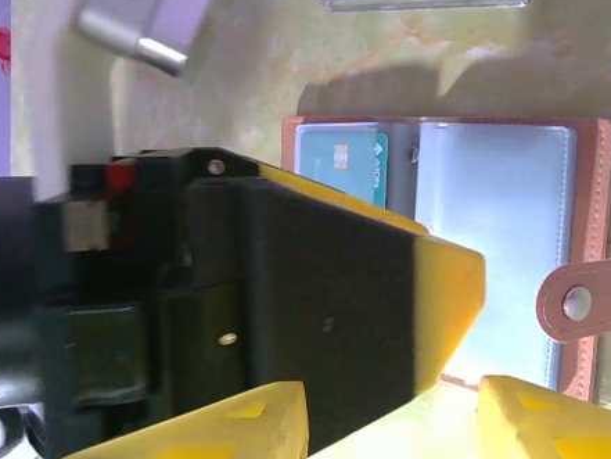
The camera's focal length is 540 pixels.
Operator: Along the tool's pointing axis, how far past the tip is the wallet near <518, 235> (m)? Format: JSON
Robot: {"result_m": 0.095}
